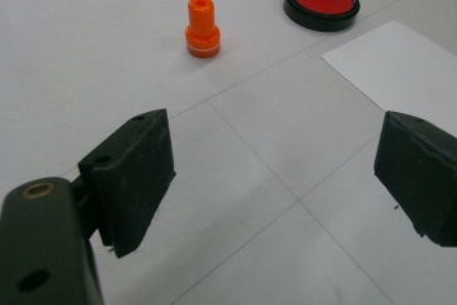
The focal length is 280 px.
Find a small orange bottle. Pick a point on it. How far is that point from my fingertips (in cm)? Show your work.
Where the fingertips would meet: at (268, 140), depth ≈ 10.8 cm
Small orange bottle: at (203, 33), depth ≈ 19.8 cm
Ahead = object depth − fingertip depth = 19.8 − 10.8 = 9.0 cm
Right of the fingertips ≈ -4.3 cm
Down from the fingertips ≈ -8.1 cm
Total distance = √(ahead² + right² + down²) = √(9.0² + (-4.3)² + (-8.1)²) = 12.8 cm
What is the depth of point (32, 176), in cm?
14.8
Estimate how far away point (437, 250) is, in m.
0.15
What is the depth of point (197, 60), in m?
0.21
